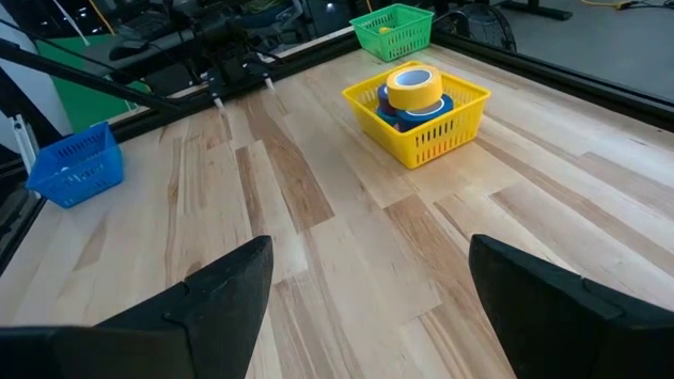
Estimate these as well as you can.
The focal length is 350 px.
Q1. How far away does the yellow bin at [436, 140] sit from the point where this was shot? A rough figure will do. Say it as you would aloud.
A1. thirty-six centimetres

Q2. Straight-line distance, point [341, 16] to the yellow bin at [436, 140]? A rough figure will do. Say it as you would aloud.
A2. three hundred forty-six centimetres

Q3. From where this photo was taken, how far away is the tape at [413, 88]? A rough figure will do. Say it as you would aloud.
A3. thirty-six centimetres

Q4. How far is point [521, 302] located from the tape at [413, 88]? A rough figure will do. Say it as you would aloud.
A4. thirty-one centimetres

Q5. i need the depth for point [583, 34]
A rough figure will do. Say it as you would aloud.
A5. two hundred thirty-four centimetres

